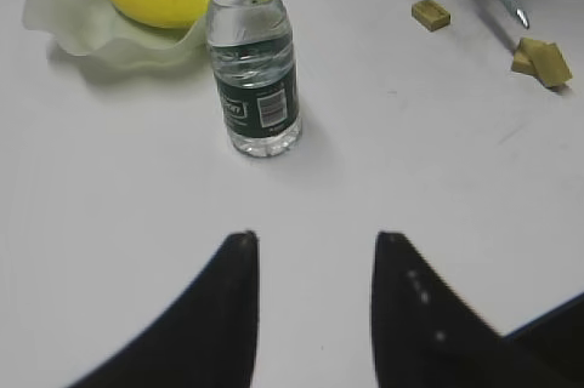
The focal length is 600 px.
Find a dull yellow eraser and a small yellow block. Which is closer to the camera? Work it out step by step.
Dull yellow eraser: at (551, 70), depth ≈ 47.2 cm
Small yellow block: at (434, 16), depth ≈ 54.1 cm
Comparison: 47.2 < 54.1
Answer: dull yellow eraser
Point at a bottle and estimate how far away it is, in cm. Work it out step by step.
Pixel: (247, 22)
Edge pixels: (208, 47), (291, 39)
Size in pixels = sqrt((291 - 208)^2 + (47 - 39)^2) = 83 px
Actual size ≈ 5.5 cm
Distance = focal length * actual size / size in pixels = 600 * 5.5 / 83 = 39.8 cm
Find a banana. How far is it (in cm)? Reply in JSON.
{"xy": [160, 9], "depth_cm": 53.6}
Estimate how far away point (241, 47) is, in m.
0.380
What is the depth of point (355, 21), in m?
0.562
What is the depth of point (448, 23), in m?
0.548
